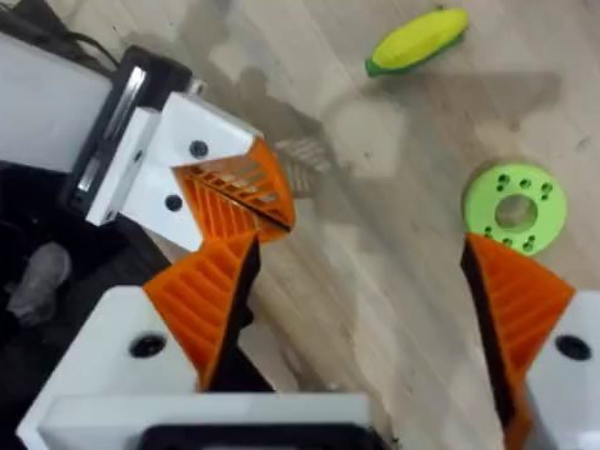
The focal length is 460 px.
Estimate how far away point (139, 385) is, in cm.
10.8
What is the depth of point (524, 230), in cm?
41.8
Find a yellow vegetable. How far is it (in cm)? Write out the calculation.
Pixel: (418, 40)
Edge pixels: (406, 23), (427, 60)
Span in the image = sqrt((427 - 406)^2 + (60 - 23)^2) = 43 px
True span ≈ 3.4 cm
Distance from the camera = focal length * true span / span in the image = 460 * 3.4 / 43 = 36.4 cm
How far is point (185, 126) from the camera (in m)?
0.255
